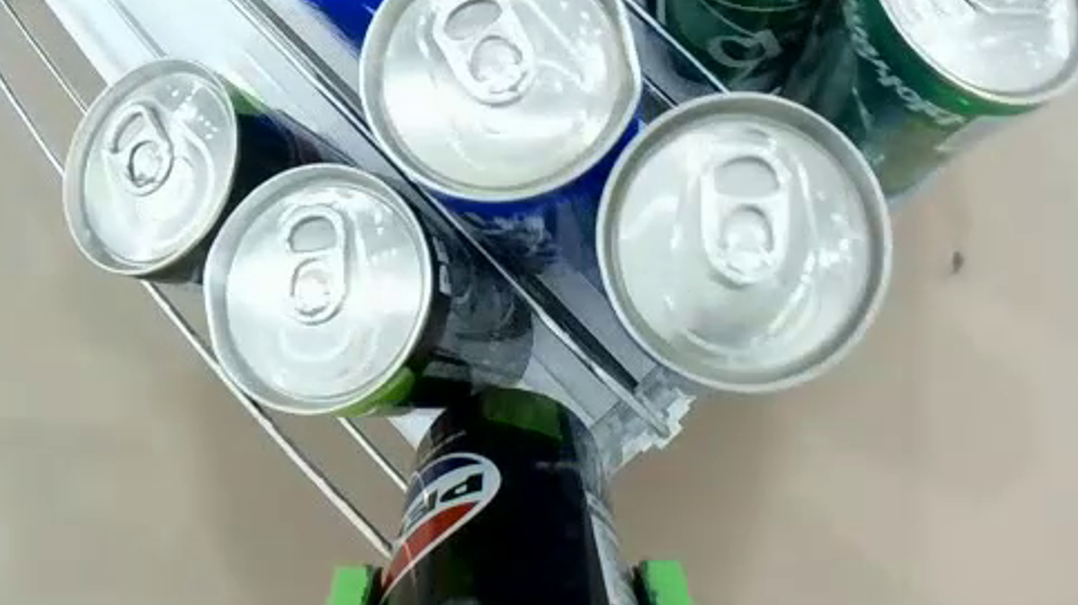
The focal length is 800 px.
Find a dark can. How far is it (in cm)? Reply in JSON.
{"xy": [347, 311], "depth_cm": 16.2}
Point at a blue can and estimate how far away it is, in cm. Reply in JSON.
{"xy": [501, 79], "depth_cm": 14.0}
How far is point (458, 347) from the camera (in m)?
0.187
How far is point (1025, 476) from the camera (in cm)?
25.7
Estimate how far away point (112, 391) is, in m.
0.307
